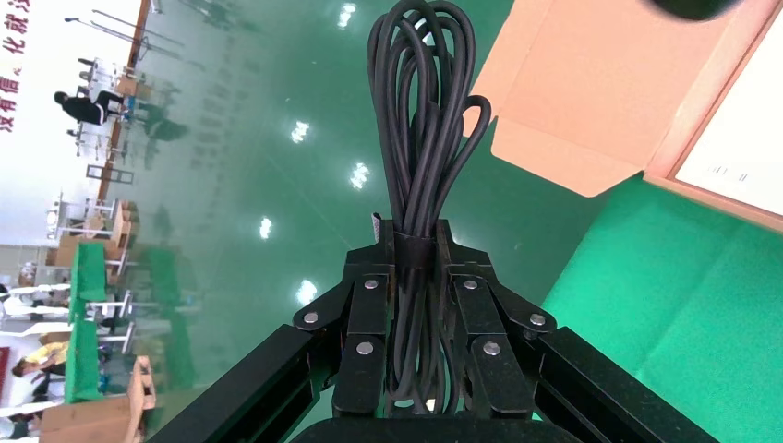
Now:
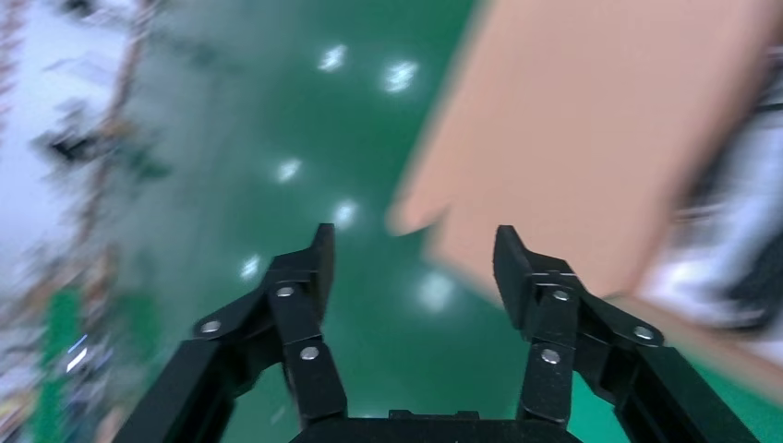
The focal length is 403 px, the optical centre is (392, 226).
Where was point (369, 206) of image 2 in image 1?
hidden
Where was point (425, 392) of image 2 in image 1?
hidden
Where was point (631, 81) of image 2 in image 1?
out of view
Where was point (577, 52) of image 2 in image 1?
out of view
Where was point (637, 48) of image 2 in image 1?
out of view
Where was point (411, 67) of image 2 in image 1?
out of view
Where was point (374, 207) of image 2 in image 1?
hidden
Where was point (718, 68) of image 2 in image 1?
out of view
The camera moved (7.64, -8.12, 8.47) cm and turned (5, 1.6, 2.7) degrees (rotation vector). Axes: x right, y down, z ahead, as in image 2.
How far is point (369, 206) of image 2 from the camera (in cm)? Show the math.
Same point in image 1: hidden, so can't triangulate
Depth by eye: about 53.6 cm
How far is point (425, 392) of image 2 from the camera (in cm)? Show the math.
Same point in image 1: hidden, so can't triangulate
Depth by eye: about 44.1 cm
